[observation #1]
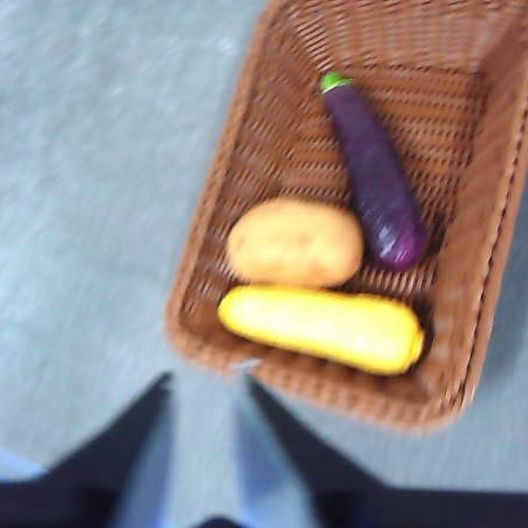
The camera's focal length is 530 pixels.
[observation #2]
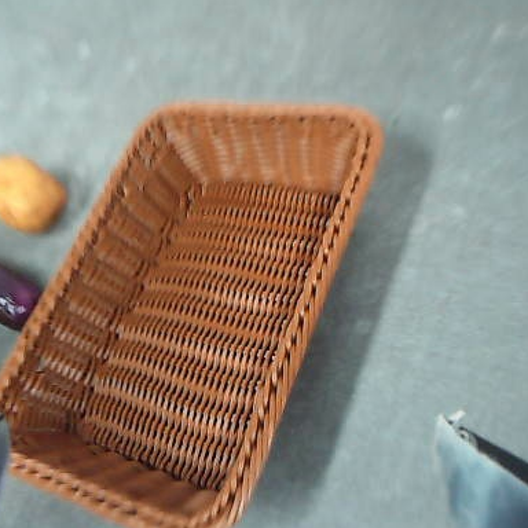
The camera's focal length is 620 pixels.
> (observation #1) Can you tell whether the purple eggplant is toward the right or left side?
Right
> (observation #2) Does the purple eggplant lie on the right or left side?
Left
